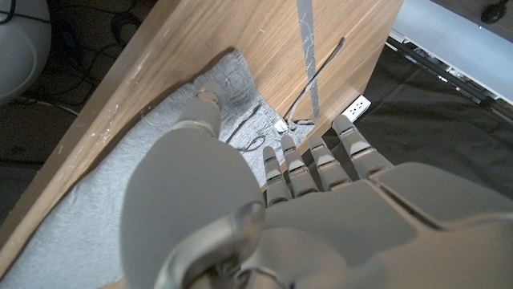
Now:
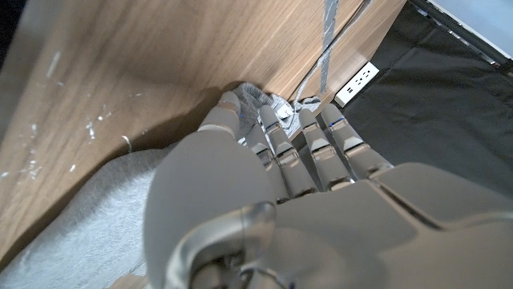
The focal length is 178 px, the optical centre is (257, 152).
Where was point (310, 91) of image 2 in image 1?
[304, 114]
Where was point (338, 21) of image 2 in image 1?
[318, 59]
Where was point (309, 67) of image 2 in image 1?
[298, 92]
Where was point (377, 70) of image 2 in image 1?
[369, 102]
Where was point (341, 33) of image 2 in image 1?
[323, 68]
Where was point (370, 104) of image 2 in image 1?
[365, 132]
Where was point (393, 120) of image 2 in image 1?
[388, 147]
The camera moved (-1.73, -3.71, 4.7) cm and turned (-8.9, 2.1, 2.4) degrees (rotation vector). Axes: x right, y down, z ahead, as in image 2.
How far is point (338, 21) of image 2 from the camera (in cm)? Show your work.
Same point in image 1: (318, 59)
Lens distortion: small, but non-square pixels can throw off triangulation
Depth by eye ≈ 21.4 cm
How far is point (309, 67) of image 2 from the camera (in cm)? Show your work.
Same point in image 1: (298, 92)
Lens distortion: small, but non-square pixels can throw off triangulation
Depth by eye ≈ 25.5 cm
